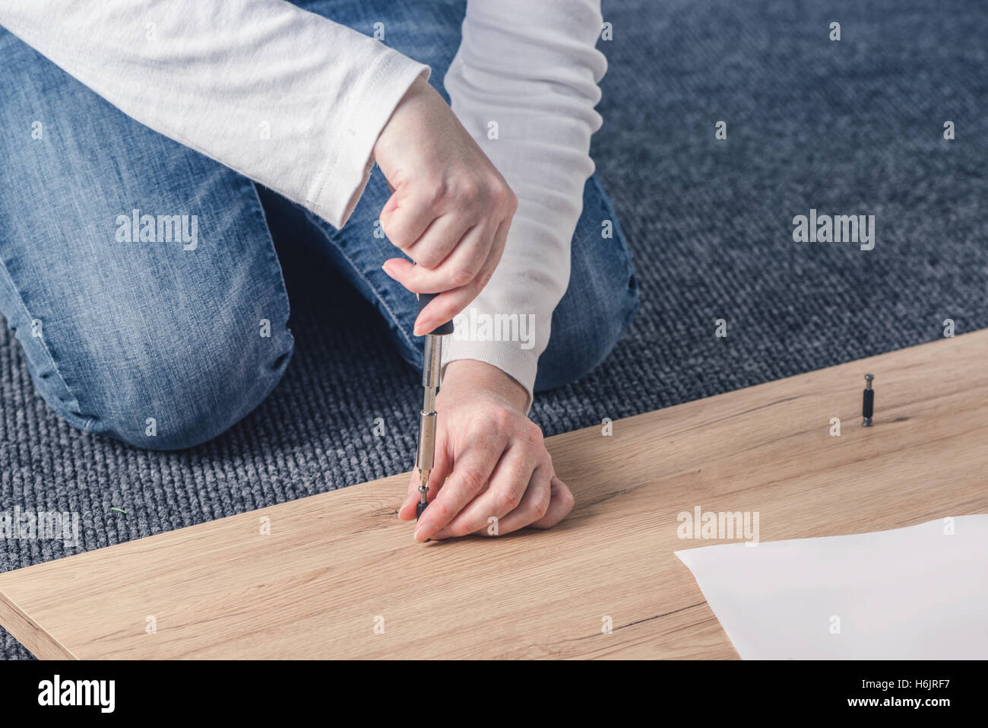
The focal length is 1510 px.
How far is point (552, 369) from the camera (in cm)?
138.7
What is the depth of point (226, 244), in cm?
128.2
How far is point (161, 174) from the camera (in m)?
1.28
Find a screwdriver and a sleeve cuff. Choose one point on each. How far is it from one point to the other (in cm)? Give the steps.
Screwdriver: at (429, 404), depth ≈ 100.4 cm
Sleeve cuff: at (362, 138), depth ≈ 97.2 cm
Gap in the image plane ≈ 17.7 cm
Depth gap = 100.4 - 97.2 = 3.2 cm
Straight-line distance = √(gap in the image plane² + depth gap²) = √(17.7² + 3.2²) = 18.0 cm
